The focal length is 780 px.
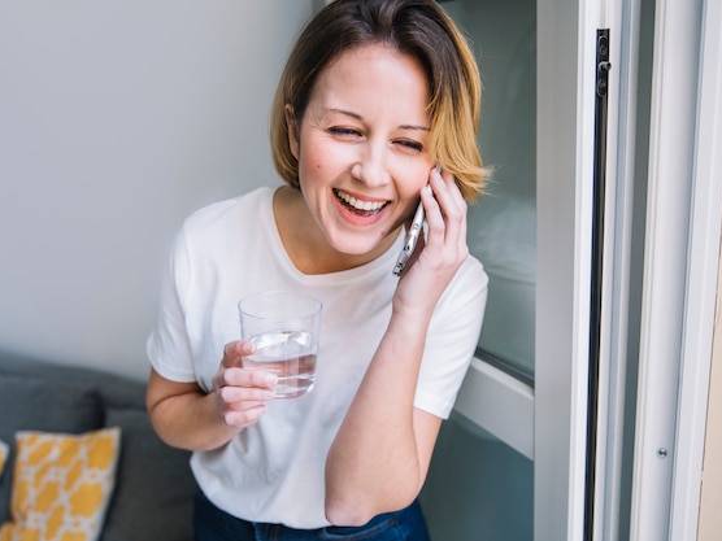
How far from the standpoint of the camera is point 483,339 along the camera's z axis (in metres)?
1.36

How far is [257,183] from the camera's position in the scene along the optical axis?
79.6 inches

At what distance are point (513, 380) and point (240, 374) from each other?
17.7 inches

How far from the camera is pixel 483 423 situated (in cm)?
129

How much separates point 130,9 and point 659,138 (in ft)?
5.03

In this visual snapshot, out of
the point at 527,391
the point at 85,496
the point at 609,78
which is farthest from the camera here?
the point at 85,496

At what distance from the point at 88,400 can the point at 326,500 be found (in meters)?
1.26

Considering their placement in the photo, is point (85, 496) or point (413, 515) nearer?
point (413, 515)

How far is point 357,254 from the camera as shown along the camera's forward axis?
46.6 inches

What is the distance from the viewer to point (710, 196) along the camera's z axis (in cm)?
87

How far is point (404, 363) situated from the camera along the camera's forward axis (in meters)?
1.05

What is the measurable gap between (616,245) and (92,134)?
1.61 m

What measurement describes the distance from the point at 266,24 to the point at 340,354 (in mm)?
1056

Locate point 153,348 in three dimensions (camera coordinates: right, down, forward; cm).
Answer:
(-34, 13, 126)

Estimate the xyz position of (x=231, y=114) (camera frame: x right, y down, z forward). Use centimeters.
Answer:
(-33, -40, 198)

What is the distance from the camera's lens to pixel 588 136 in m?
0.93

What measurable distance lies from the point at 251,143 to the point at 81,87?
513mm

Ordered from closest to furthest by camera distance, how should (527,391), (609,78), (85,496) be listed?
(609,78) → (527,391) → (85,496)

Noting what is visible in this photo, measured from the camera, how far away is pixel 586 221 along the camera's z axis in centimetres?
95

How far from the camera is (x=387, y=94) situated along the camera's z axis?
3.26ft

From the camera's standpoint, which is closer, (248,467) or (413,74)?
(413,74)

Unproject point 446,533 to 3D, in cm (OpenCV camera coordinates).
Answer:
(18, 55, 161)
